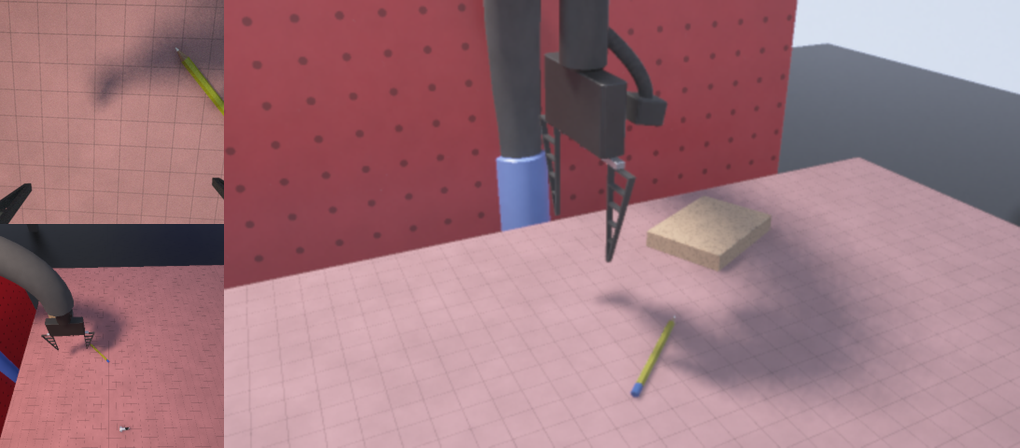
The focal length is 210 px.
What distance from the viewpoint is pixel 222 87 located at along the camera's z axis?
0.188 metres

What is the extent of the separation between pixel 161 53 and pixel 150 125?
0.222ft

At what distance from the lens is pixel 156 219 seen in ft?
0.723

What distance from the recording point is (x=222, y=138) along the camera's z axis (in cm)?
19.8

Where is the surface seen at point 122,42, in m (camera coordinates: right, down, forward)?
(0.009, -0.063, 0.186)

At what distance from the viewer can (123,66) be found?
0.190 meters

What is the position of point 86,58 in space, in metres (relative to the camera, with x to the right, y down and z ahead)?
(-0.023, -0.050, 0.191)

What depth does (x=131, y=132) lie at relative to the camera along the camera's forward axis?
203mm

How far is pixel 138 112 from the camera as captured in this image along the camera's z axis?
19.8cm

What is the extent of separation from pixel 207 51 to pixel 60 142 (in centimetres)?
16.4

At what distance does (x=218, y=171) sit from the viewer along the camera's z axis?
20.5cm

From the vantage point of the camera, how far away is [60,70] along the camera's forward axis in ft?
0.639

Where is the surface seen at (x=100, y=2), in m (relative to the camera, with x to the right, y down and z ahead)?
(-0.010, -0.096, 0.181)

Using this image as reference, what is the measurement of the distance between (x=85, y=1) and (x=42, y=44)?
0.055 meters

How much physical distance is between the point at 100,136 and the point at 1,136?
0.101 meters

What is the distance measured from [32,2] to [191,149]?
20.1 cm

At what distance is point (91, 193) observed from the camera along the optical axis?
0.219 metres
